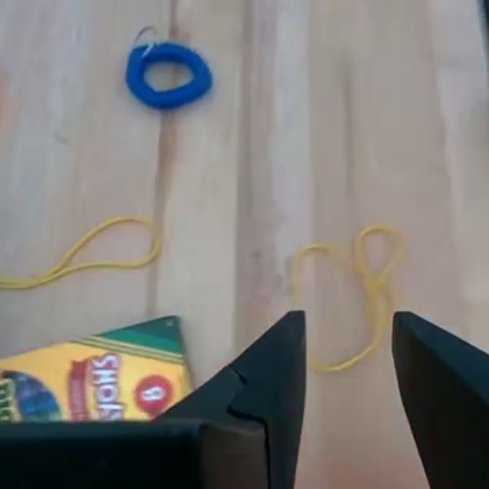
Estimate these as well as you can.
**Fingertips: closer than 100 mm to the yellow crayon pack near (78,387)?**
no

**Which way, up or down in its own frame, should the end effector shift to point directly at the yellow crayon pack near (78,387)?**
down

